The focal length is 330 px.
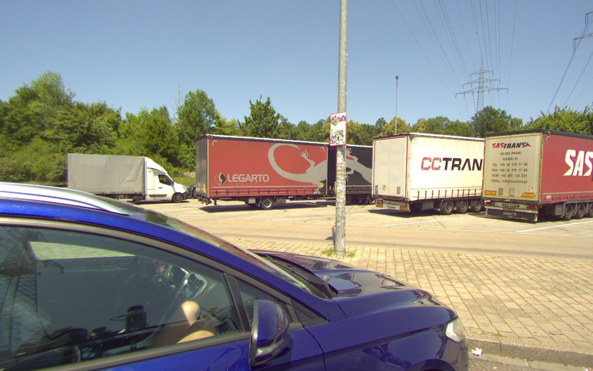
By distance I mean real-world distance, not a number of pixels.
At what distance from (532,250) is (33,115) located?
53.7 m

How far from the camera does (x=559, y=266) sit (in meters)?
5.74

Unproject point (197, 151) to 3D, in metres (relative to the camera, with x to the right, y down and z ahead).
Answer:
(-5.66, -1.86, 18.81)

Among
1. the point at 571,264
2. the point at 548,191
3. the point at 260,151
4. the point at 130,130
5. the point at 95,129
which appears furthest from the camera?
the point at 130,130

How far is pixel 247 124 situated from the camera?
45999mm

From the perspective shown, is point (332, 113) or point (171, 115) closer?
point (332, 113)

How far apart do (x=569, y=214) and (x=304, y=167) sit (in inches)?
556

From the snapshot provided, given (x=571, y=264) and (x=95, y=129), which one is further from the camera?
(x=95, y=129)

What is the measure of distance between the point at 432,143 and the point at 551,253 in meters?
9.94

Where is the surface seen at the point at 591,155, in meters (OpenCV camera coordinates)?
(15.35, -1.49, 16.98)

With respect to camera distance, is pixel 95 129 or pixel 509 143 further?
pixel 95 129

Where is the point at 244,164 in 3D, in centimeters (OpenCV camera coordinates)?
(-292, -112, 1836)

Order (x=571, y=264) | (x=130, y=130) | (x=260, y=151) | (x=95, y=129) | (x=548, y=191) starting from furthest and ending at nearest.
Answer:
(x=130, y=130), (x=95, y=129), (x=260, y=151), (x=548, y=191), (x=571, y=264)

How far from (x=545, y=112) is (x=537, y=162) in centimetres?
3450

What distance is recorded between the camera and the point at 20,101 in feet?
142

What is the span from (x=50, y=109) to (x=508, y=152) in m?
49.5

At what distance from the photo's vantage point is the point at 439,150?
55.5ft

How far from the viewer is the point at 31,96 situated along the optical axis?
44470 mm

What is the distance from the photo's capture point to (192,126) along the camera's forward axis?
4060 cm

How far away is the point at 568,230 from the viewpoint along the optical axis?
12271mm

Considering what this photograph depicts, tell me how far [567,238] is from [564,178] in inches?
289

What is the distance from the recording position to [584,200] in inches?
665

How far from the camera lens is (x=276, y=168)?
19.4 meters
